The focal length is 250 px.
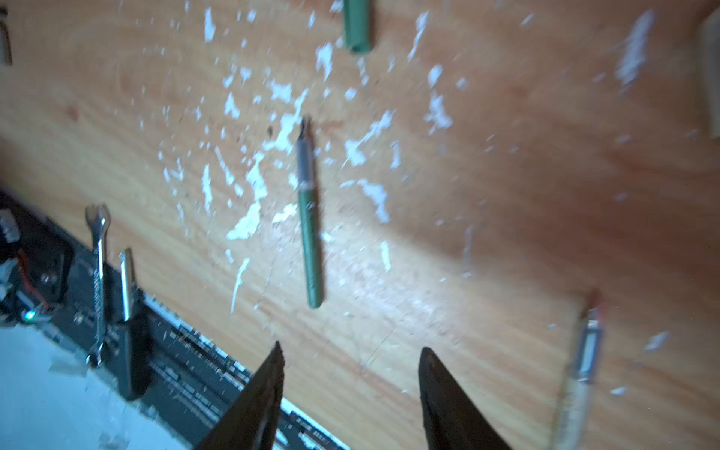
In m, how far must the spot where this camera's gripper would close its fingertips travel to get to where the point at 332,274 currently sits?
0.091

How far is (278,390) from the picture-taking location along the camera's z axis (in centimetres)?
8.6

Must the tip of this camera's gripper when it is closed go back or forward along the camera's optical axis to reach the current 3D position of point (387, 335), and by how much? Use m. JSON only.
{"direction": "forward", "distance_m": 0.084}

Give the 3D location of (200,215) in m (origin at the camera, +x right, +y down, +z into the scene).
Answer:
(-0.127, -0.002, 0.212)

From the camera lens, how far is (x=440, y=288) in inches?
6.41

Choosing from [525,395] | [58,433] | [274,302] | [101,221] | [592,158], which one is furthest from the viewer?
[58,433]

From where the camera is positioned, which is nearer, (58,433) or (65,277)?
(65,277)

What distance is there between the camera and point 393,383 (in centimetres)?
18.2

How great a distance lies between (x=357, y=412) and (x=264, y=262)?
13.0 centimetres

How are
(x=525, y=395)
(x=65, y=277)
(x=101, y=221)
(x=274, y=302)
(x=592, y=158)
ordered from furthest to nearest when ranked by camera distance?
(x=65, y=277) > (x=101, y=221) > (x=274, y=302) > (x=525, y=395) > (x=592, y=158)

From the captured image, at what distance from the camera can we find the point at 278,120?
0.590ft

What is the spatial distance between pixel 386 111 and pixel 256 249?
0.449ft

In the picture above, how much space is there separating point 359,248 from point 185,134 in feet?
0.544

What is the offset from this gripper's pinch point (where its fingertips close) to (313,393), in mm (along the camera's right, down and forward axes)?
(-30, 82, 109)

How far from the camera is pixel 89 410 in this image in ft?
0.999

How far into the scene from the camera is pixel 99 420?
30.2cm

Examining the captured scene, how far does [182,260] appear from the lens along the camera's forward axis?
226 mm

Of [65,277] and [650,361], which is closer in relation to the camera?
[650,361]

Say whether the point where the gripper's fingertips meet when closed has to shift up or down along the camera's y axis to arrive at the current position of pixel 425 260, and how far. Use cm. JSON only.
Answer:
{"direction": "up", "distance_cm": 2.5}

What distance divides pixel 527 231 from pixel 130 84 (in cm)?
32.0

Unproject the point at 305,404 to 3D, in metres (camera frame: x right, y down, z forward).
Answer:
(-0.038, 0.145, 0.208)

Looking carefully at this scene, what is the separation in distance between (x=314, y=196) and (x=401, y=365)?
0.128 metres

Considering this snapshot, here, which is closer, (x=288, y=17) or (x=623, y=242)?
(x=623, y=242)

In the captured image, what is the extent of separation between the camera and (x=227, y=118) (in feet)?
0.629

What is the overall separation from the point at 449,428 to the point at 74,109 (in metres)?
0.370

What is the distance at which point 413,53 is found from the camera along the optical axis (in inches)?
5.85

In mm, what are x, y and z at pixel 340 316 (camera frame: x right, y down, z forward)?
(-8, 69, 187)
